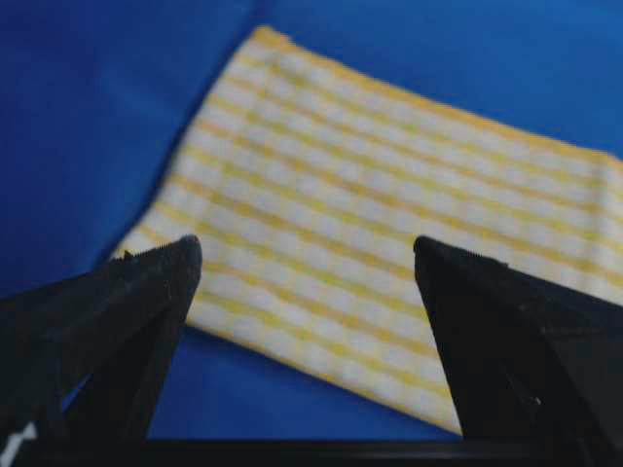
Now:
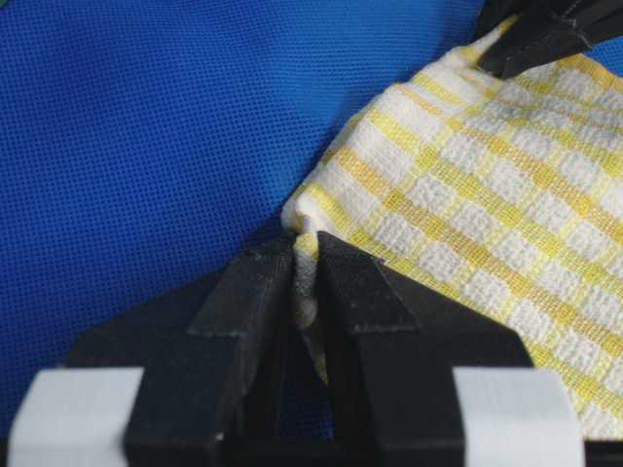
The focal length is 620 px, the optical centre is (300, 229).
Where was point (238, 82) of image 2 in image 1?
[78, 113]
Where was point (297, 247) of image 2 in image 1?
moved
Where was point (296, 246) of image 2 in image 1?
moved
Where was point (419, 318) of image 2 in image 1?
on the gripper
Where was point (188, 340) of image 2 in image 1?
on the gripper
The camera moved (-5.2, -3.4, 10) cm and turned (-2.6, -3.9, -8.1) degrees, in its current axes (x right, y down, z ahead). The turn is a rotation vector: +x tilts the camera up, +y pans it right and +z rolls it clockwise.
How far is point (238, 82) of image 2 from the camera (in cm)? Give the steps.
Same point in image 1: (78, 113)
Lens distortion: small
Corrected for the turn = (78, 113) rotated by (2.6, 3.9, 8.1) degrees = (143, 59)
Shift in x = 143 - 238 = -95 px
Pixels from centre = 143 - 300 = -157 px
Depth = (focal length · move right - pixels from centre · move ahead) / shift = (620 · (-5.2) - (-157) · 10) / (-95) = (-3224 - (-1570)) / (-95) = -1654 / (-95) = 17.4 cm
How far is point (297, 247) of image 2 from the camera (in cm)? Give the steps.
Same point in image 1: it moved, so can't triangulate
Depth ≈ 13.8 cm
